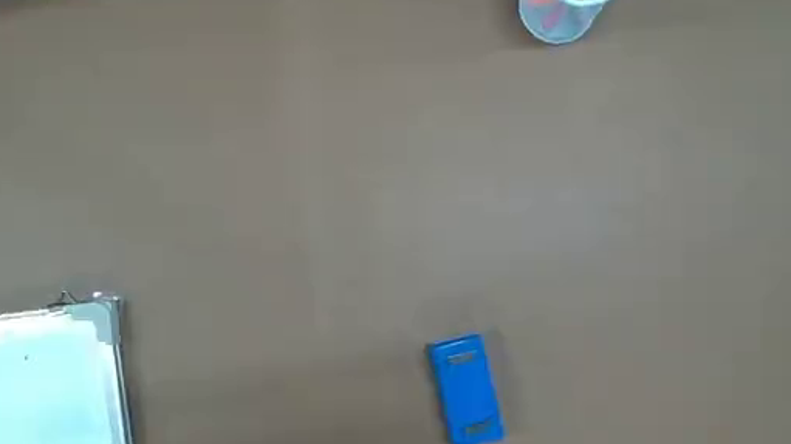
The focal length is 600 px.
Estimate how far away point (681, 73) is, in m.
0.629
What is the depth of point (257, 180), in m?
0.622
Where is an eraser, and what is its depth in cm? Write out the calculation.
Pixel: (465, 392)
Edge pixels: (439, 398), (495, 385)
Size in the image = √((495 - 439)² + (398 - 385)²) = 57 px
True size ≈ 5.7 cm
Distance = focal length × true size / size in the image = 600 × 5.7 / 57 = 60.0 cm
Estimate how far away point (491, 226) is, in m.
0.627
